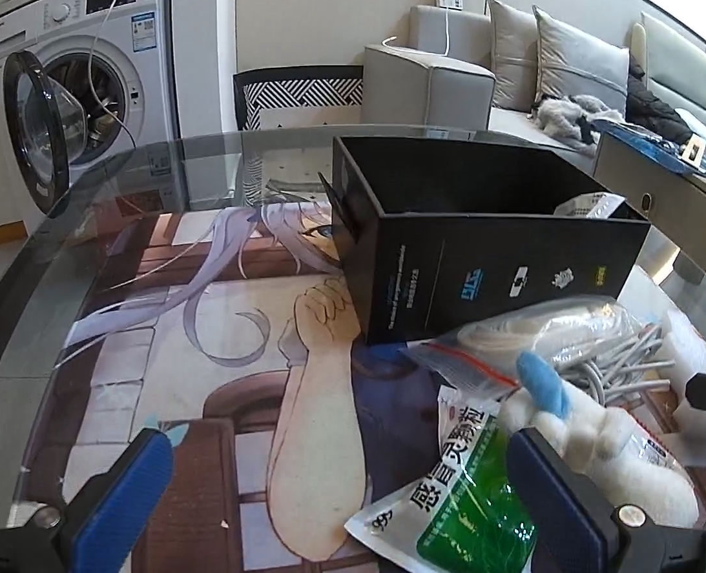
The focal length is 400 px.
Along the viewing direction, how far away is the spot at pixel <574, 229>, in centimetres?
18.1cm or so.

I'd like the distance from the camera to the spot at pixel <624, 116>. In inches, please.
It's about 47.2in away.

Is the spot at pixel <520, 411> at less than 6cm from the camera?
no

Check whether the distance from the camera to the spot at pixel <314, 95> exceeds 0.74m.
yes

